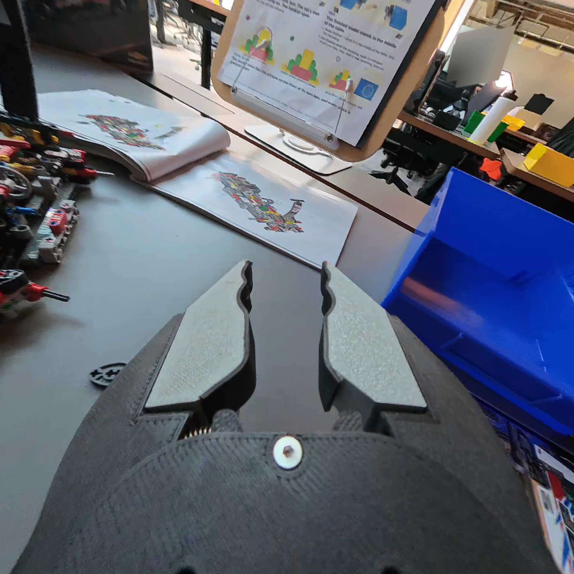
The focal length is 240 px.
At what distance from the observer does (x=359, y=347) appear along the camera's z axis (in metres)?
0.079

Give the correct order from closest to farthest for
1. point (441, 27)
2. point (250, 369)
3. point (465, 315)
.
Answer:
point (250, 369) → point (465, 315) → point (441, 27)

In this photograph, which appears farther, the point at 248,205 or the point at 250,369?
the point at 248,205

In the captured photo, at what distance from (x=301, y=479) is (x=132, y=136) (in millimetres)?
426

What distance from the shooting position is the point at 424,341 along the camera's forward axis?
0.223 m

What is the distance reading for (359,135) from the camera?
1.288 ft

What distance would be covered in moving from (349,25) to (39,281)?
1.729 feet

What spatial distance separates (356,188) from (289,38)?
0.871 feet

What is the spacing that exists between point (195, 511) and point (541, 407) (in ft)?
0.884

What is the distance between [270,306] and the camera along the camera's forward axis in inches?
8.81

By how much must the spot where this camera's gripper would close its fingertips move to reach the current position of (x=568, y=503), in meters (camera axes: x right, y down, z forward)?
(0.205, 0.171, 0.022)

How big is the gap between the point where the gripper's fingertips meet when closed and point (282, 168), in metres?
0.356

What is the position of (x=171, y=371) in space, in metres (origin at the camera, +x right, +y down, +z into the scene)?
(-0.034, 0.025, 0.071)

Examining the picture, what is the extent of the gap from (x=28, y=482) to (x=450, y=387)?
18.5 cm

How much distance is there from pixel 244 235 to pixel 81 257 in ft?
0.498

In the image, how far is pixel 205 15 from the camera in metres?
1.682

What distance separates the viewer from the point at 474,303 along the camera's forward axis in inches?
12.55

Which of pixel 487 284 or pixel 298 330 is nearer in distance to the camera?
pixel 298 330

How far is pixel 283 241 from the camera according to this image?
0.953 feet

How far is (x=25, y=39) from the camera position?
19.9 cm

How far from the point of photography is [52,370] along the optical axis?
5.71 inches

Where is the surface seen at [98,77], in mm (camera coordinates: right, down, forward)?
(-386, -430, 494)

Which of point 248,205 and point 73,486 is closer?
point 73,486

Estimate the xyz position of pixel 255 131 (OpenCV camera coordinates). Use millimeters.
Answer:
(-70, -348, 537)

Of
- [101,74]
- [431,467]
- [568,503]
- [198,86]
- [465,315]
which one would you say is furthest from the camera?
[198,86]

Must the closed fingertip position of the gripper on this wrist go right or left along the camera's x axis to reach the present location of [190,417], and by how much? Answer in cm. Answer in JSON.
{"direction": "left", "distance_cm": 2.4}

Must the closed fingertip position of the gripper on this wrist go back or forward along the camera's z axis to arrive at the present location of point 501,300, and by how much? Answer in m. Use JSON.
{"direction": "forward", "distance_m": 0.190}
